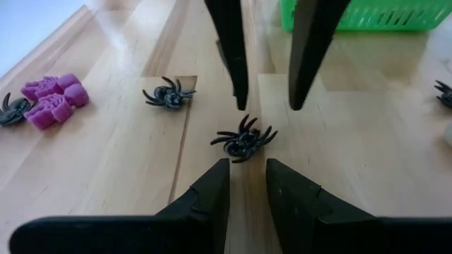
Q: Need the left-right offset of the green tray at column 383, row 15 wrt the fingertips. [cm] Reply in plain English.
A: Taken left-right from the claw, the green tray is located 11.3 cm to the right.
Q: Would you say the end effector should go up or down, in its camera view, to point directly at the green tray? Reply in plain English.
A: In this camera frame, the fingers aim at the green tray once they move up.
Q: Along the direction of approach, how far does the tiny black spider at column 11, row 113 lie ahead of the tips in cm? Reply in plain English.
A: Ignoring sideways offset, the tiny black spider at column 11, row 113 is ahead of the fingertips along the gripper's pointing direction by 4.0 cm.
Q: fingertips to the green tray, forward component along the tool axis only in cm? Reply in plain English.
A: The forward distance from the fingertips along the approach axis to the green tray is 10.4 cm.
Q: What side-to-side motion aligns the claw with the tiny black spider at column 11, row 113 in cm? Reply in plain English.
A: The arm's lateral step to align the jaws with the tiny black spider at column 11, row 113 is 14.7 cm to the left.
Q: Should the arm shift up or down, in the image from its camera, to be aimed at the tiny black spider at column 11, row 113? Reply in plain English.
A: To face the tiny black spider at column 11, row 113 head-on, the arm should shift in its camera frame up.
